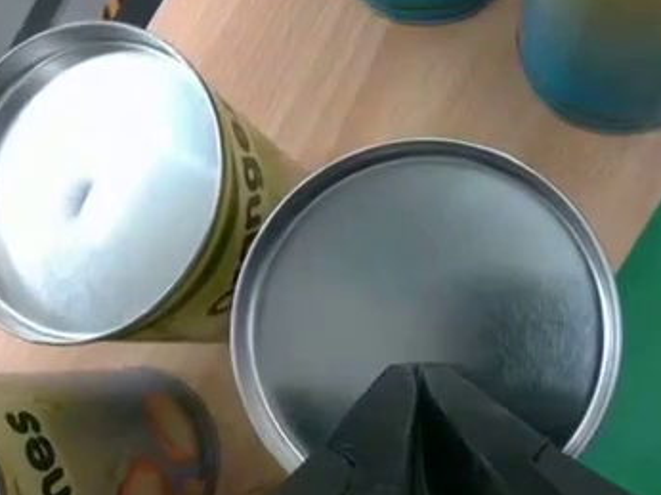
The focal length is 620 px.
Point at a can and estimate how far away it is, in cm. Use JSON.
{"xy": [111, 180], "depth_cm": 12.5}
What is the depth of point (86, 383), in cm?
17.7
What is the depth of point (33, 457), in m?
0.135
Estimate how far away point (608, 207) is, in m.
0.193
